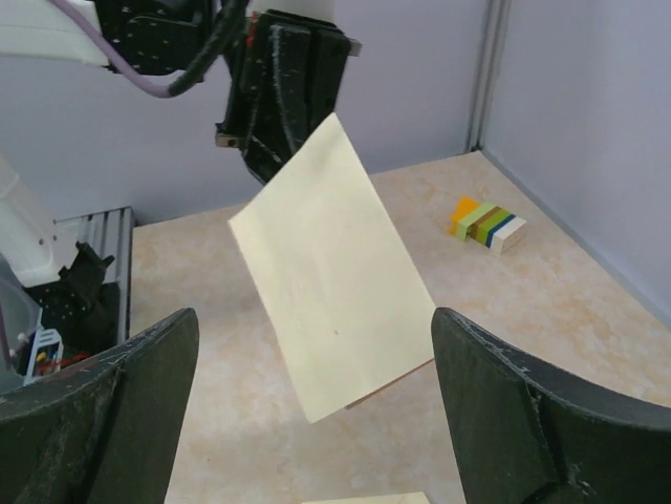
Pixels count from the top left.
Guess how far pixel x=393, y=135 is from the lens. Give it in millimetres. 940mm
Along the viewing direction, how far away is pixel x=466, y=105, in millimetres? 944mm
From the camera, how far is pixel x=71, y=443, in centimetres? 7.3cm
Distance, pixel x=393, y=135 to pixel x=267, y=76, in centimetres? 68.7cm
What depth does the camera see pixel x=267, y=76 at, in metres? 0.286m
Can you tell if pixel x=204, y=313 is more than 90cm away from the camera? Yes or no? no
